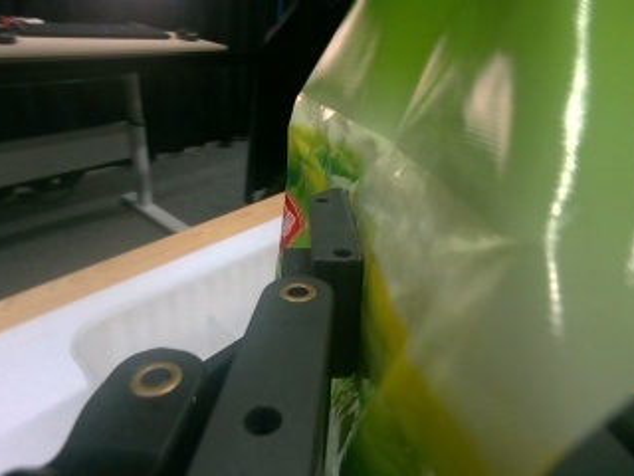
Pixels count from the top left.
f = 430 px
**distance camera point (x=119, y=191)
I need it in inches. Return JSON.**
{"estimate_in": 80.1}

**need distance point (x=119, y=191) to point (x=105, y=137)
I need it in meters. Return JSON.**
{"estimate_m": 0.431}

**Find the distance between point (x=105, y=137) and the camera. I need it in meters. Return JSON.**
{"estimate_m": 1.655}

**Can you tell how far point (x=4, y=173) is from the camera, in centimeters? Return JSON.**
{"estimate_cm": 145.2}

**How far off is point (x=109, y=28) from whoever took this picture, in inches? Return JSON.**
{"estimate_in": 52.9}

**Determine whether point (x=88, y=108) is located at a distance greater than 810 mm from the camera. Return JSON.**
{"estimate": true}

